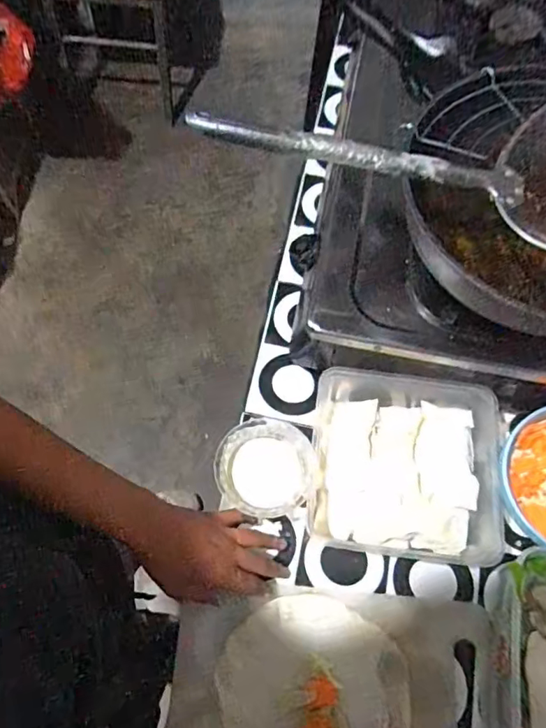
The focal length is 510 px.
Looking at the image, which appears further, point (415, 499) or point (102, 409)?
point (102, 409)

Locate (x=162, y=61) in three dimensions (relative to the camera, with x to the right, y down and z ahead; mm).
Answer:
(-418, -1109, 2005)

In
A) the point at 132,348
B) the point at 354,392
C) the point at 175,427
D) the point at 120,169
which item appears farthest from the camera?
the point at 120,169

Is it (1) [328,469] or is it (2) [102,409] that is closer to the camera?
(1) [328,469]

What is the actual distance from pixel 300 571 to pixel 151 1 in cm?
198.1

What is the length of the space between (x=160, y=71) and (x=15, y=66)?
0.763 metres

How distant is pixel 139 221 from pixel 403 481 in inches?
61.26

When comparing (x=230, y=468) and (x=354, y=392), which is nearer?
(x=230, y=468)

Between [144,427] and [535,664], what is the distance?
47.33 inches

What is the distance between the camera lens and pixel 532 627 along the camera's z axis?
0.483 m

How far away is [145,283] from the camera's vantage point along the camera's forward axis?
1763 millimetres

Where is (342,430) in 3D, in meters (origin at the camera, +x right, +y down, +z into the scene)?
(0.080, 0.080, 0.599)

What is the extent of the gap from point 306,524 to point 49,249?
155.5 cm

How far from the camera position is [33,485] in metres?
0.420

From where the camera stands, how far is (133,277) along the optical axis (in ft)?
5.790

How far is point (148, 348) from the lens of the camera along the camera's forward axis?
5.408ft

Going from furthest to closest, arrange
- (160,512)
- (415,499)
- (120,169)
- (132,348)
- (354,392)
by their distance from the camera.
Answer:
(120,169) > (132,348) > (354,392) > (415,499) > (160,512)

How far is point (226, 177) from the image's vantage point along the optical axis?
193.7 cm

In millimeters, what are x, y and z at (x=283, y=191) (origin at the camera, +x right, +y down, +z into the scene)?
(32, -601, 1893)

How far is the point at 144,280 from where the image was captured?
1767 mm

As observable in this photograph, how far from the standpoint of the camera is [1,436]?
0.414 m

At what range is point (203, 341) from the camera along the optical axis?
5.445 feet

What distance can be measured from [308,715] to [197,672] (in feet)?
0.379
